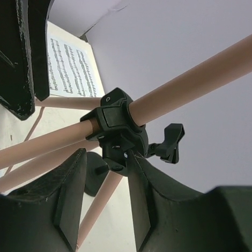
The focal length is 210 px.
**Question:** Verify: TCP axis passes within 0.05 m of the black joint at [114, 126]. Return a boolean.
**Answer:** True

**Question:** Forward distance along the tool axis, fingertips to the black joint at [114, 126] in metres?
**Answer:** 0.009

